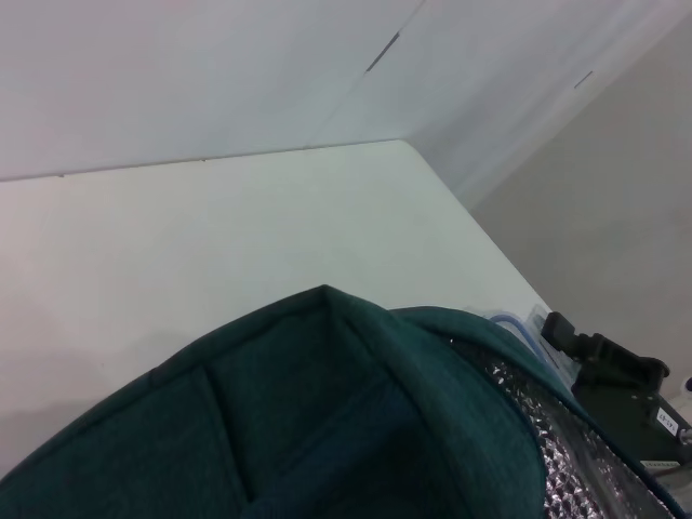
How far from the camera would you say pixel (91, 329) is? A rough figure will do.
Around 379 millimetres
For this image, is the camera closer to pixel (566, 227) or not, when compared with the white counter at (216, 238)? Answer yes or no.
No
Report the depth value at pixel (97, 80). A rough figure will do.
Around 376 millimetres
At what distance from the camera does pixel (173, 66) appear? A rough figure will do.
Around 407 millimetres
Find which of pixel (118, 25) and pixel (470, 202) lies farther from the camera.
Pixel (470, 202)
